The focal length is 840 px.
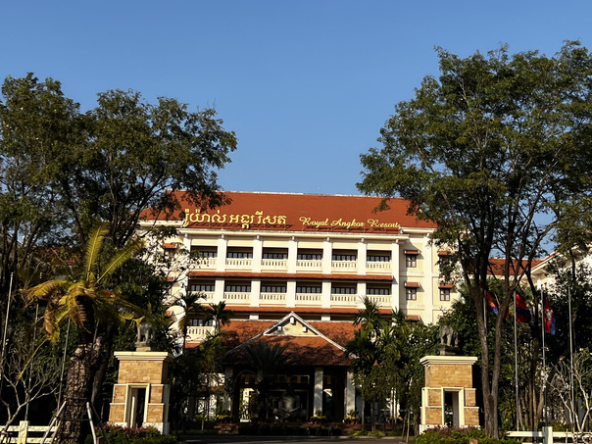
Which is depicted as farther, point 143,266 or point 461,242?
point 143,266

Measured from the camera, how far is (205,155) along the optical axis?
3483 cm

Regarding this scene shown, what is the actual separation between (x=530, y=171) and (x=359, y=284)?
3955cm

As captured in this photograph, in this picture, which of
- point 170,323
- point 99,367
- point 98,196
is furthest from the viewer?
point 170,323

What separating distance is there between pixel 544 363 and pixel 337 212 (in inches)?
1535

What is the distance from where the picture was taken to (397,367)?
155 feet

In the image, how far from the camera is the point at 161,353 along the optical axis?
35.0 meters

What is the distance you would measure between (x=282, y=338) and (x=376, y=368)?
8.90m

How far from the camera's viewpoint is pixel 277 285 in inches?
2754

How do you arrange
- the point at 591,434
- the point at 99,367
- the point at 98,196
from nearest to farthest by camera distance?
the point at 99,367 → the point at 591,434 → the point at 98,196

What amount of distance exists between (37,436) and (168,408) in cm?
526

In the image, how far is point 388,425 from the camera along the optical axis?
49.0 m

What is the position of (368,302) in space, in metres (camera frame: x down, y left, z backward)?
(5.05, -4.59, -53.01)

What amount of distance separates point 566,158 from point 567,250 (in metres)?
5.52

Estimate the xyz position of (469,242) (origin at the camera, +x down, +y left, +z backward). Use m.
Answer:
(0.83, -6.93, -32.93)

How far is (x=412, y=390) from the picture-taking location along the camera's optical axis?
4461cm

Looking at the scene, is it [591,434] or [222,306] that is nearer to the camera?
[591,434]

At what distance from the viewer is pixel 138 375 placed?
35069mm

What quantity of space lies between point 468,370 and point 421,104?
35.2 ft

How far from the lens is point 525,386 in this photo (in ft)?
137

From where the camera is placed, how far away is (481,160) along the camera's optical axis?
30.5m

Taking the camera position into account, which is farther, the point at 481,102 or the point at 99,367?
the point at 481,102

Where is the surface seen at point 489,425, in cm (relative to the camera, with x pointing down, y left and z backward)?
(758, -722, -3111)
